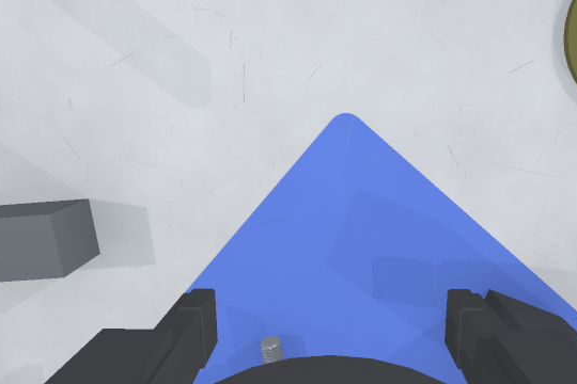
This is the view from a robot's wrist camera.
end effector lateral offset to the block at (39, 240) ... Left: 5.7 in
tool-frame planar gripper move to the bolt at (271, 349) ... Left: 1.3 in and down: 2.0 in
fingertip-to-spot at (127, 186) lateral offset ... Left: 4.5 in
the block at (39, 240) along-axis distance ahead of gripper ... 1.5 in
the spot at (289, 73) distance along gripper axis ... 2.6 in
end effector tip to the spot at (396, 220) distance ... 3.2 in
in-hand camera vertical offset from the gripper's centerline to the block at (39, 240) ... Up: 0.8 in
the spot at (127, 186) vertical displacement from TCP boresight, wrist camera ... Up: 1.7 in
